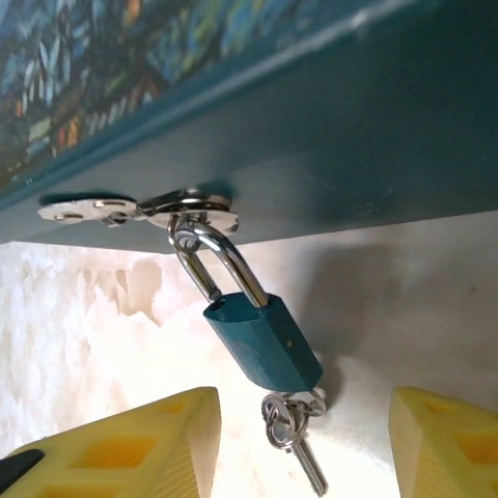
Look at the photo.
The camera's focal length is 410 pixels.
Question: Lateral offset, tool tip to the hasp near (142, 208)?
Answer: 2.9 cm to the left.

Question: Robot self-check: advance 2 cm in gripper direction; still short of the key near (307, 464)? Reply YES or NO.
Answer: NO.

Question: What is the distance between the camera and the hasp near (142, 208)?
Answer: Approx. 7.2 cm.

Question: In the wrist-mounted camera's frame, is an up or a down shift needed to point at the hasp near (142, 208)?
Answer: Up.

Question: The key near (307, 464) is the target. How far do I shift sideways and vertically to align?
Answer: 0.1 cm to the right, then 3.0 cm down.

